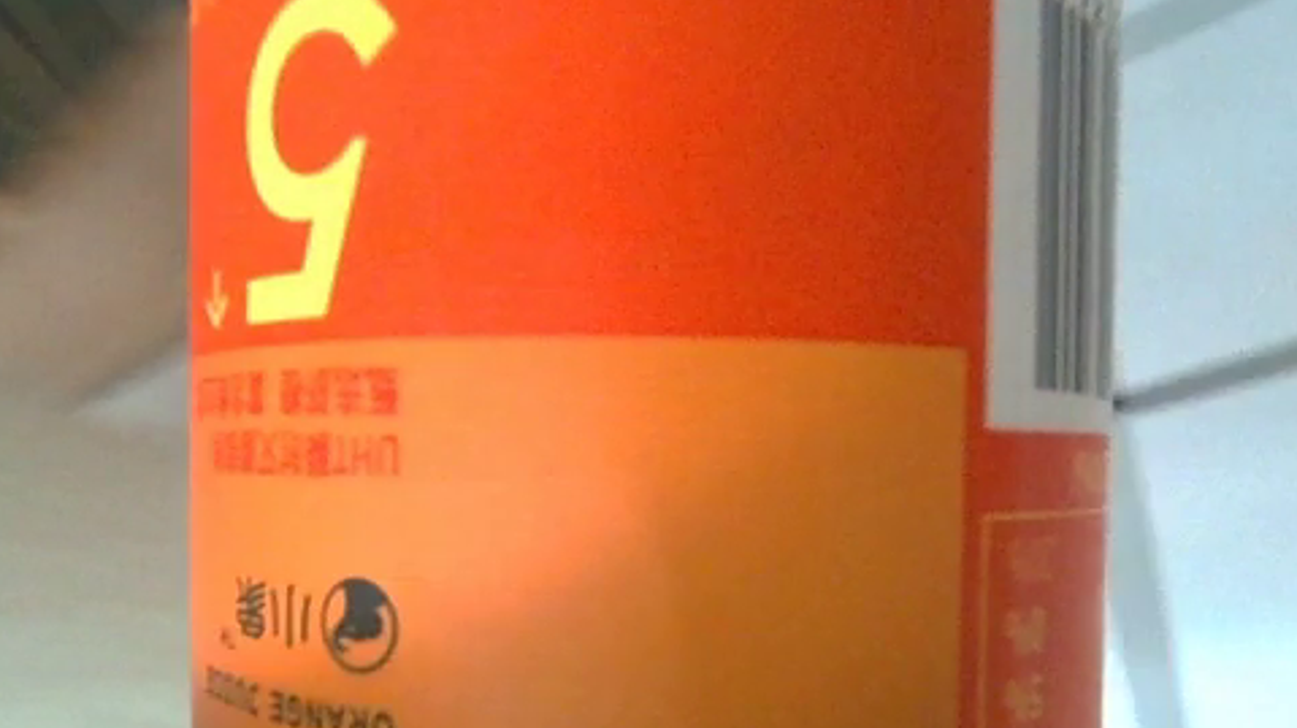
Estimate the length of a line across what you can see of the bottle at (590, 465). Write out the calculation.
Physical span ≈ 5.3 cm
Endpoints: (193, 465), (1106, 465)
Apparent span = 1106 − 193 = 913 px
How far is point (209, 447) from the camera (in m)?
0.06
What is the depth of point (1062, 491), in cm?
5.8
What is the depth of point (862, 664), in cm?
5.1
